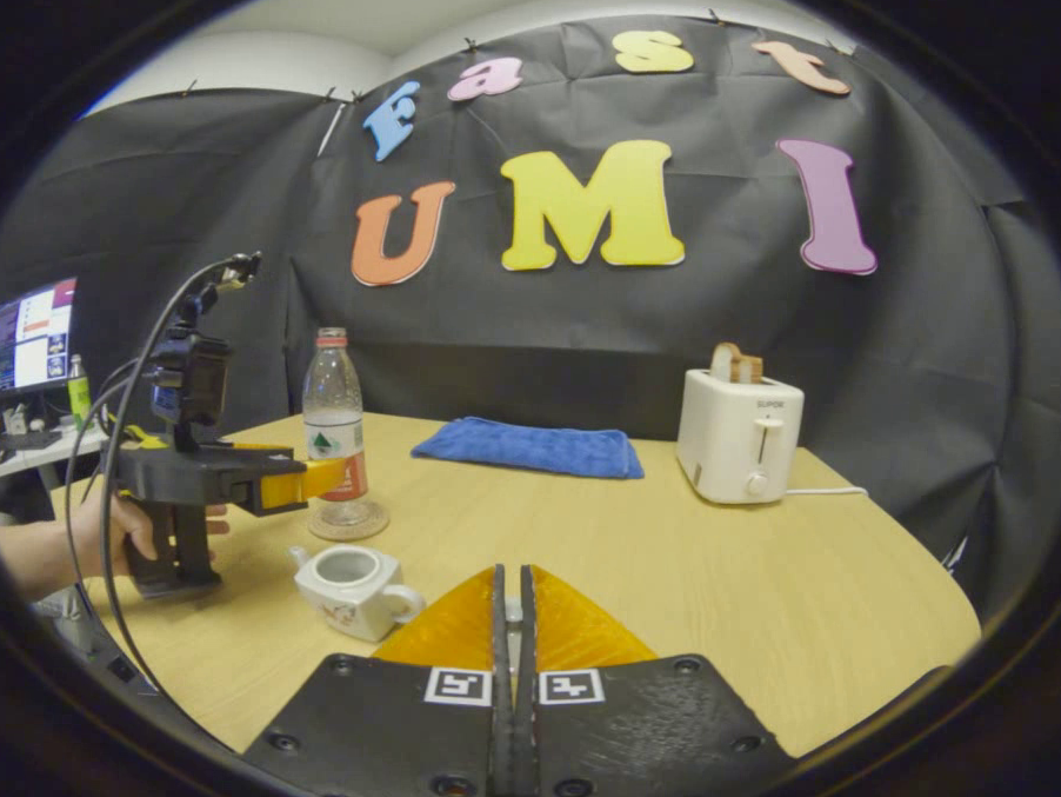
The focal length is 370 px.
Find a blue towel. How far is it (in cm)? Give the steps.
Location: (474, 439)
Edges: (429, 438), (637, 456)
Span in the image = √((637 − 429)² + (456 − 438)²) = 209 px
Physical span ≈ 35.3 cm
Distance from the camera = focal length × physical span ÷ span in the image = 370 × 35.3 ÷ 209 = 62.5 cm
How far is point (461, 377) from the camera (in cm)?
78.9
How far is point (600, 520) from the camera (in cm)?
38.4
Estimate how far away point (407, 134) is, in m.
0.823
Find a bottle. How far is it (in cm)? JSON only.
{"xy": [349, 516], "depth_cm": 36.8}
